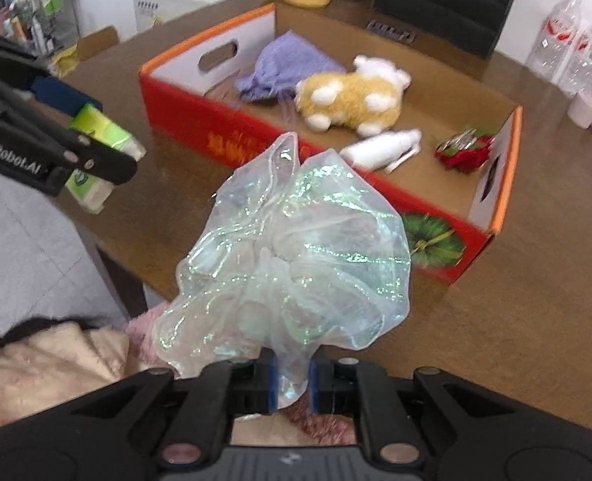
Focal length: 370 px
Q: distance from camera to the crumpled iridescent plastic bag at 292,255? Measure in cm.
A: roughly 12.9cm
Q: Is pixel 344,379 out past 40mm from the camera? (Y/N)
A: Y
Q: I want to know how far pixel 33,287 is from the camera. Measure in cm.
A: roughly 100.4cm
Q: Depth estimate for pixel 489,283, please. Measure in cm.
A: roughly 28.8cm
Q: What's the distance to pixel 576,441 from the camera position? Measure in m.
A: roughly 0.047m
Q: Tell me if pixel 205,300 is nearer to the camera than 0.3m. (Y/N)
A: Y
